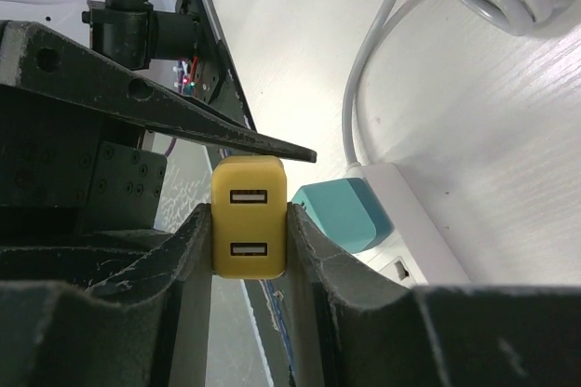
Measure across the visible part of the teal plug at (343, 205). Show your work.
Actual size ≈ 4.8 cm
Opposite edges: (320, 182), (380, 242)
Size in pixels = √((380 - 320)² + (242 - 182)²) = 85 px
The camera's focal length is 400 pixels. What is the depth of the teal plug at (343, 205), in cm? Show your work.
Depth = focal length · actual size / size in pixels = 400 · 4.8 / 85 = 22.6 cm
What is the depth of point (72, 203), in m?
0.16
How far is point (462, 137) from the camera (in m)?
0.22
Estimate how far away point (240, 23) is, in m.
0.45
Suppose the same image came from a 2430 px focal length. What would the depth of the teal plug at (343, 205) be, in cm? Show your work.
Depth = focal length · actual size / size in pixels = 2430 · 4.8 / 85 = 137.2 cm
